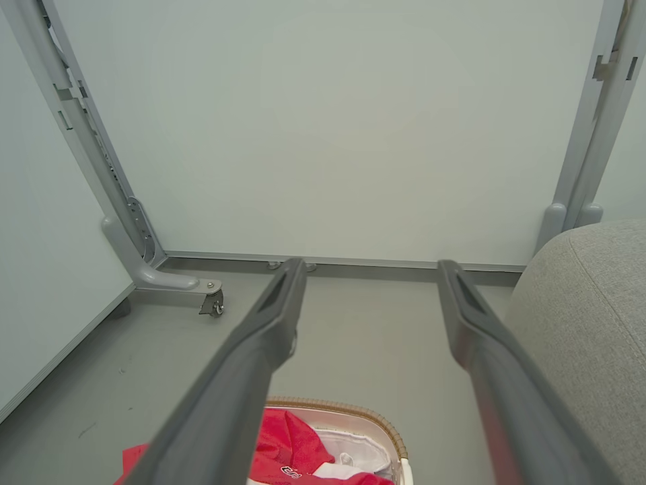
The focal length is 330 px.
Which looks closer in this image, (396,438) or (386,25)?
(396,438)

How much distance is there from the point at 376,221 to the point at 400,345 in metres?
0.250

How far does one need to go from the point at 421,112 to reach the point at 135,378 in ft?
2.335

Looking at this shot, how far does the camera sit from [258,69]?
56.8 centimetres

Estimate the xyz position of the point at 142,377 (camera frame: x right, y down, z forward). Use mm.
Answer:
(-336, 253, 645)

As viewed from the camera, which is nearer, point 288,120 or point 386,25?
point 386,25

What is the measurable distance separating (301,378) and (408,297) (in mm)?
285

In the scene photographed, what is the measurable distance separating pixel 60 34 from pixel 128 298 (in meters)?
0.541

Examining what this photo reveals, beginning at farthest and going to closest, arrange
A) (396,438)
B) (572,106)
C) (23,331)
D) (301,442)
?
1. (23,331)
2. (572,106)
3. (301,442)
4. (396,438)

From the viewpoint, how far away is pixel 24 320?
55.9cm

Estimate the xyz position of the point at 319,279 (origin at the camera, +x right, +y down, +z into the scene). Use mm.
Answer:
(-6, 91, 808)

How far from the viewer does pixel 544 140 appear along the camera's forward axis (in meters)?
0.513

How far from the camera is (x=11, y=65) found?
0.514m

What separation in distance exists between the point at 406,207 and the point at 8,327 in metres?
0.691

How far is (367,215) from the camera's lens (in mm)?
678

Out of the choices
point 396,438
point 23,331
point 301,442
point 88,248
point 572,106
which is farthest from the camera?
point 88,248

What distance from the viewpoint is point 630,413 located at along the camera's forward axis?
0.657 feet

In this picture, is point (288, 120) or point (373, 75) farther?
point (288, 120)

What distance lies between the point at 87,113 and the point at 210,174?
0.245 m

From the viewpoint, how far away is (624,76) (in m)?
0.436

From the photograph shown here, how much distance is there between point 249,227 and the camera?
0.763 m

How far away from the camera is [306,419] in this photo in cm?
41.1

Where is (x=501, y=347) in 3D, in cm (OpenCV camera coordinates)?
(4.1, 2.4, 7.2)
